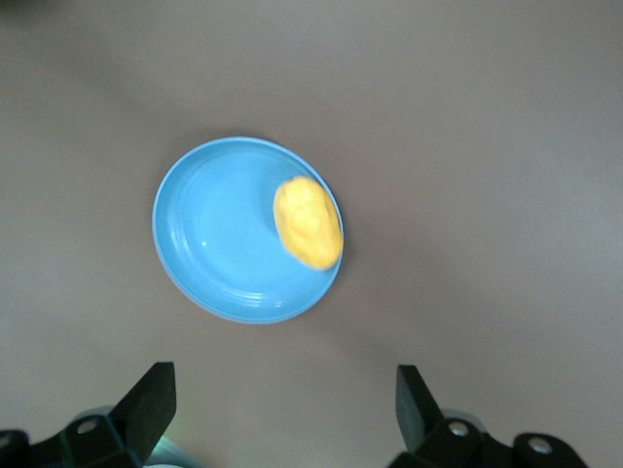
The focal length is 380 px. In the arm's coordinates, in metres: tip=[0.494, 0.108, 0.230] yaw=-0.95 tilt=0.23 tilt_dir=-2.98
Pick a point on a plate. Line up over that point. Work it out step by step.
Plate: at (229, 257)
Going straight down, the gripper lands at: (320, 238)
Error right in the picture ≈ -0.101 m
Error up in the picture ≈ -0.041 m
Picture right, in the arm's axes = (cos(yaw), sin(yaw)) = (cos(-0.95), sin(-0.95)) = (0.582, -0.813)
Picture up, in the arm's axes = (-sin(yaw), cos(yaw)) = (0.813, 0.582)
Move = error right * picture right + error up * picture up = -0.101 * (0.582, -0.813) + (-0.041) * (0.813, 0.582) = (-0.092, 0.058) m
New position = tip + move = (0.494, 0.108) + (-0.092, 0.058) = (0.402, 0.166) m
Length of the move = sqrt((-0.092)^2 + 0.058^2) = 0.109 m
Already lined up (within 0.02 m)? 0.109 >= 0.02, so no
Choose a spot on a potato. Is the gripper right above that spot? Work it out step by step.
Potato: at (309, 222)
Going straight down, the gripper lands at: (320, 238)
Error right in the picture ≈ -0.009 m
Error up in the picture ≈ 0.015 m
Picture right, in the arm's axes = (cos(yaw), sin(yaw)) = (cos(-0.95), sin(-0.95)) = (0.582, -0.813)
Picture up, in the arm's axes = (-sin(yaw), cos(yaw)) = (0.813, 0.582)
Move = error right * picture right + error up * picture up = -0.009 * (0.582, -0.813) + 0.015 * (0.813, 0.582) = (0.007, 0.016) m
New position = tip + move = (0.494, 0.108) + (0.007, 0.016) = (0.501, 0.124) m
Length of the move = sqrt(0.007^2 + 0.016^2) = 0.017 m
Lined up (within 0.02 m)? 0.017 < 0.02, so yes
